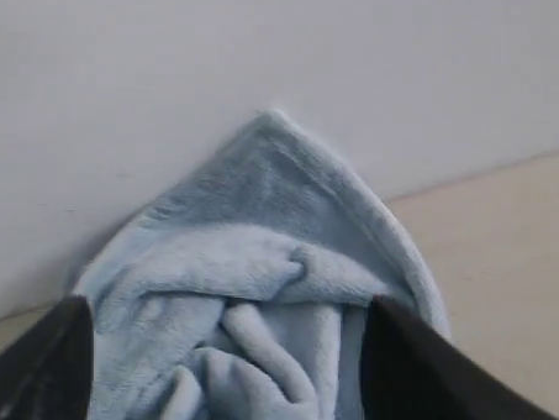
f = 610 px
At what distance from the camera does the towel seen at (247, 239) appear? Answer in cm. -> 44.1 centimeters.
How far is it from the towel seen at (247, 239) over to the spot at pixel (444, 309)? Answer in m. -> approx 0.140 meters
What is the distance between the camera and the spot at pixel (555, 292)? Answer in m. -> About 0.392 meters from the camera.
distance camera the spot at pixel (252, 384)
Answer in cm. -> Looks like 35.2 centimeters.
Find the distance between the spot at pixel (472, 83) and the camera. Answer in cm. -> Depth: 41.4 centimeters.
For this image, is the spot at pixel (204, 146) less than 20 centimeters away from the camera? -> no
